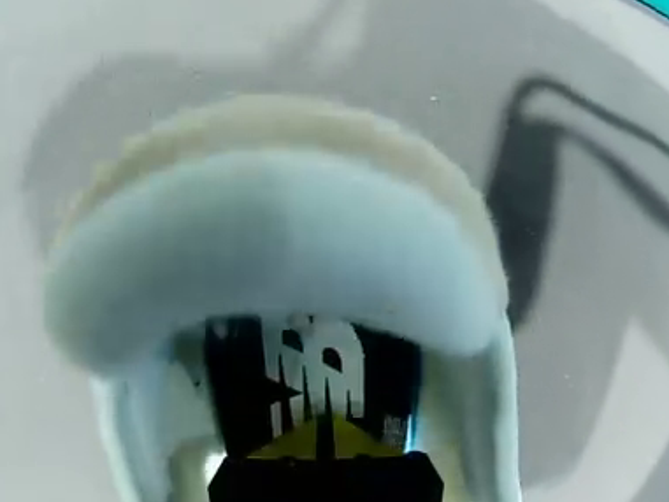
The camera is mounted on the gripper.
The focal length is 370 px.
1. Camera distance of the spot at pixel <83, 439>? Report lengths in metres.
About 0.125 metres.
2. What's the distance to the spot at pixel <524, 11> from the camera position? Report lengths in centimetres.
It's 15.2 centimetres away.
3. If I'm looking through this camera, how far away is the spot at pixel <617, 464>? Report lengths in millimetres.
I'd estimate 158 millimetres.
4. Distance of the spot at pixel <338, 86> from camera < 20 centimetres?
Yes
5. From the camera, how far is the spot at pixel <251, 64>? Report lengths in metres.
Depth: 0.136 metres.
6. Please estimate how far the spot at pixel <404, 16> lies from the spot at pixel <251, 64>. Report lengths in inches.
Straight line: 2.8 inches.
